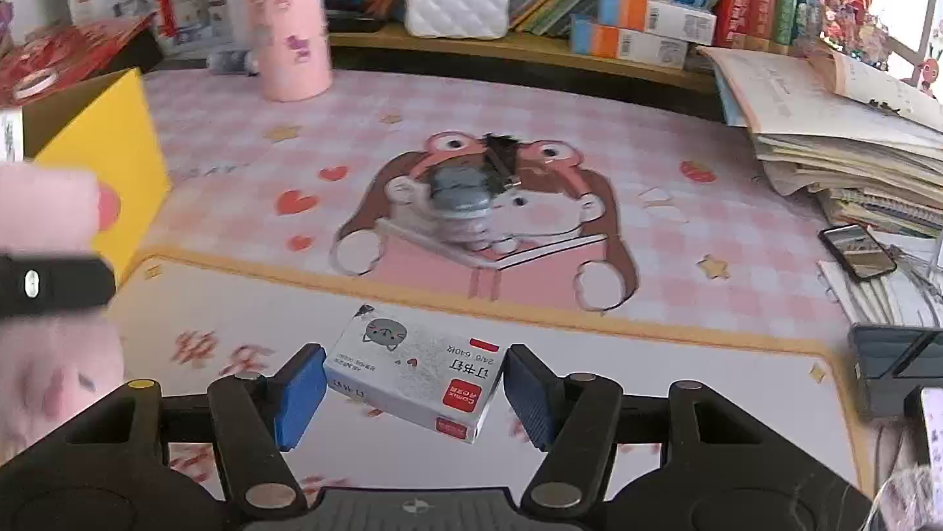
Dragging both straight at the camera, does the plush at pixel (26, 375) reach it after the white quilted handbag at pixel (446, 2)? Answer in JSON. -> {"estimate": "no"}
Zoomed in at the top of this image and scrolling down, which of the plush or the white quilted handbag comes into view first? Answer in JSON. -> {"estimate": "the white quilted handbag"}
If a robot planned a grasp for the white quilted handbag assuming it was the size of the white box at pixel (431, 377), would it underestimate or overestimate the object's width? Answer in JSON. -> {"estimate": "underestimate"}
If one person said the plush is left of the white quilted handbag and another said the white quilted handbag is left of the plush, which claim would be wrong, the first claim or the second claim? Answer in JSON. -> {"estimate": "the second claim"}
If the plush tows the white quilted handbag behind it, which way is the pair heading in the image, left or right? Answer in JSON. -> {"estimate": "left"}
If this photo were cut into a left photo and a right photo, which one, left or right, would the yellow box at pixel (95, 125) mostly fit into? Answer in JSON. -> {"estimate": "left"}
